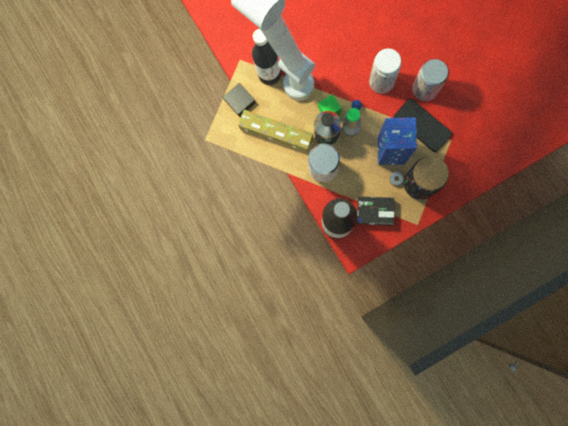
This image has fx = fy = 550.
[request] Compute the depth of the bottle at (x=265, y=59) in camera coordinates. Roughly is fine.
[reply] approximately 1.3 m
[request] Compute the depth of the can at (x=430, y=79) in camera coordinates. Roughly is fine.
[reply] approximately 1.3 m
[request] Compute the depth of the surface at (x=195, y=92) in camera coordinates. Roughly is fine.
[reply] approximately 2.2 m
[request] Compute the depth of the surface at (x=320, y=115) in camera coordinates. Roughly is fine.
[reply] approximately 1.3 m
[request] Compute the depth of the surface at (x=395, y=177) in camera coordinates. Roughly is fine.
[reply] approximately 1.4 m
